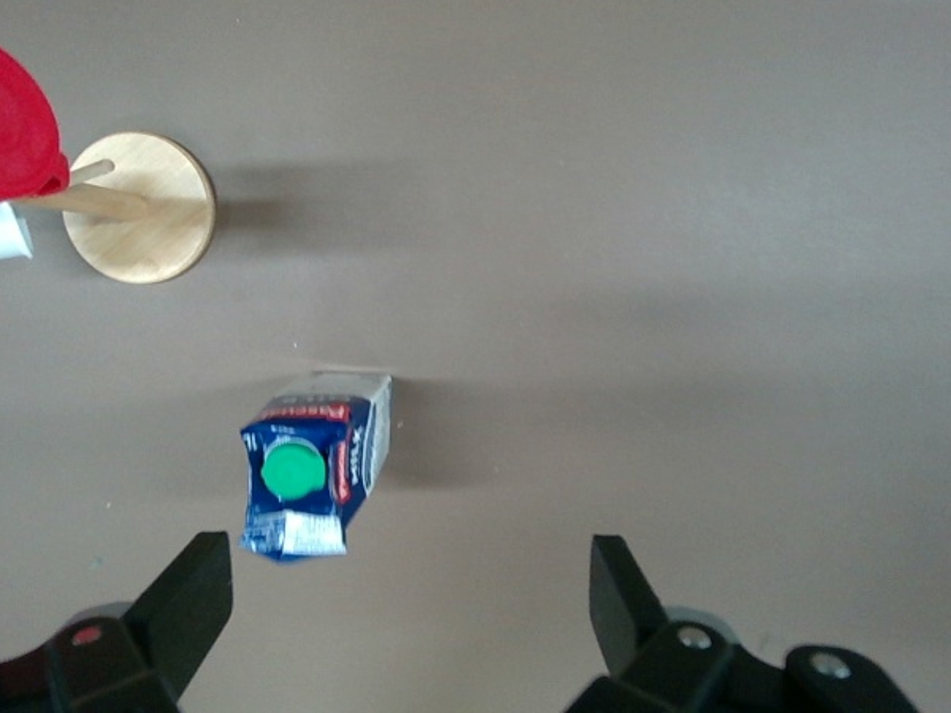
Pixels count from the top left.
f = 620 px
Measured from the fingertips, the milk @ x=314, y=469 is 198 mm away.
